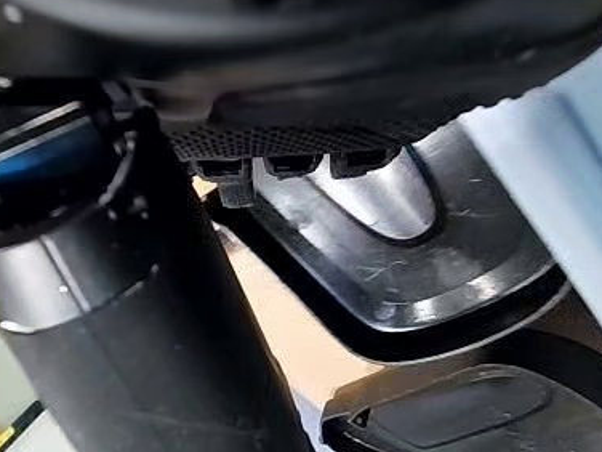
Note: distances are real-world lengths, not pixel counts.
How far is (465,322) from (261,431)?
241mm

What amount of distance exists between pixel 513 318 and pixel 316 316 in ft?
0.351

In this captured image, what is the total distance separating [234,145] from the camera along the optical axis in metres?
0.080

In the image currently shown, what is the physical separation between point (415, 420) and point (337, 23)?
1.354ft

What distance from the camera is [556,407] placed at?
327 mm

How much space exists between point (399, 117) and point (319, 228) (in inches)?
9.55

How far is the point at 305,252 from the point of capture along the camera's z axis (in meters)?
0.316

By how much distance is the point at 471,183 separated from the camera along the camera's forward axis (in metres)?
0.268

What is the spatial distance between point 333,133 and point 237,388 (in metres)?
0.041

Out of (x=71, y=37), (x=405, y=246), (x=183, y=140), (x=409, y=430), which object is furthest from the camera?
(x=409, y=430)

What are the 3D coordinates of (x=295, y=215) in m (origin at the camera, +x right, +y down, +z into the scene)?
(-0.004, -0.006, 0.312)

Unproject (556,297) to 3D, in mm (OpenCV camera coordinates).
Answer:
(121, 35, 246)

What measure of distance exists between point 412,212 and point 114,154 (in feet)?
0.829

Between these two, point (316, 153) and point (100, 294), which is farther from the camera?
point (316, 153)

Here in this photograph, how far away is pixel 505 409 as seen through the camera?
0.353 m

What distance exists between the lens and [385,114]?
2.69 inches

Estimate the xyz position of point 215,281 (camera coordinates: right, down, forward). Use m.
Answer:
(-0.012, 0.007, 0.064)

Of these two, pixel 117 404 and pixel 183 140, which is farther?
pixel 183 140

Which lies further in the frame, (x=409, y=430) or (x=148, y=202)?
(x=409, y=430)

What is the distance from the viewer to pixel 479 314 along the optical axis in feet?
0.922

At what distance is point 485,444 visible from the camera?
0.385 meters

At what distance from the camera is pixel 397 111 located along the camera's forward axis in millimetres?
67

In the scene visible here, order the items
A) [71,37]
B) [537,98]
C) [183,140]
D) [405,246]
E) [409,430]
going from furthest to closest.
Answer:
[409,430] > [405,246] > [537,98] > [183,140] > [71,37]
